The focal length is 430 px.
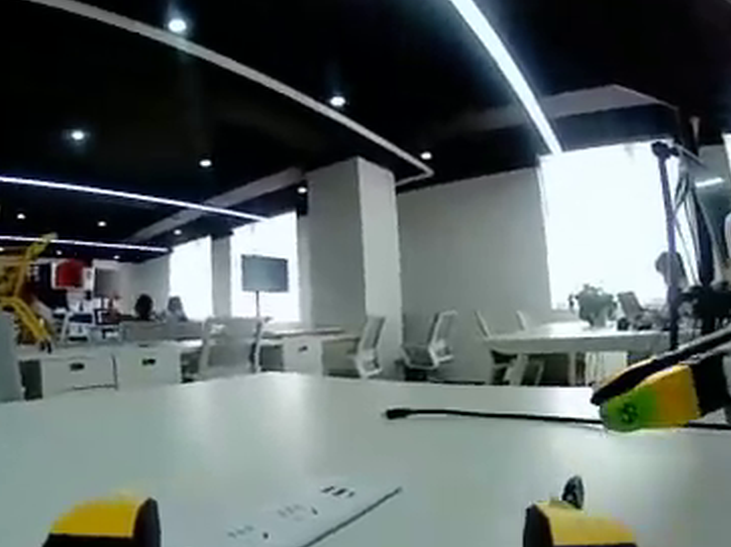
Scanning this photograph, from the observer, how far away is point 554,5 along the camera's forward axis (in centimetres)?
227.9

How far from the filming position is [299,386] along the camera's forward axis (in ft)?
2.602

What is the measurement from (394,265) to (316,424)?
420.2cm

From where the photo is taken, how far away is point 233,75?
3.057 meters

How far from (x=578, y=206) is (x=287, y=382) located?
4.279 meters

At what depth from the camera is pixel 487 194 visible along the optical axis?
4920 mm

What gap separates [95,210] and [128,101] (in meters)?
2.708

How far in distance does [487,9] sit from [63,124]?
12.406 feet

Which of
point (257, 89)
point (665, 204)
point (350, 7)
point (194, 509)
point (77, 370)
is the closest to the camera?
point (194, 509)

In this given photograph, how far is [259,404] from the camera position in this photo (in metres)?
0.617

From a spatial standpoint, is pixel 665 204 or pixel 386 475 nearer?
pixel 386 475

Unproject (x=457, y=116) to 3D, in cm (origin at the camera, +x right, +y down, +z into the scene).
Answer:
(92.4, -156.4, 397.5)

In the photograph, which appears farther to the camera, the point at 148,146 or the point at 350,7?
the point at 148,146

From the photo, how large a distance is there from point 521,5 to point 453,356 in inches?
152.72

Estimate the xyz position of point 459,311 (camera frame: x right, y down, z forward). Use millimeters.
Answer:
(1137, 453, 5055)

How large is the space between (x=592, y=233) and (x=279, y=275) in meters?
3.330

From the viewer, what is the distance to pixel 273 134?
4.132m

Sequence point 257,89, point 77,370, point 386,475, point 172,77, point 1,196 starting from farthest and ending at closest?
point 1,196
point 257,89
point 172,77
point 77,370
point 386,475

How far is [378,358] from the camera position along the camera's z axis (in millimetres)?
4190

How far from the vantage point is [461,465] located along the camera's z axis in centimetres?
33.3

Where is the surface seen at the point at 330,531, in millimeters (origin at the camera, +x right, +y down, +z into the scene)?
(-19, 153, 219)

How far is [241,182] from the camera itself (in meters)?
5.374

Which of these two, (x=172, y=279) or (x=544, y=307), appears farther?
(x=172, y=279)
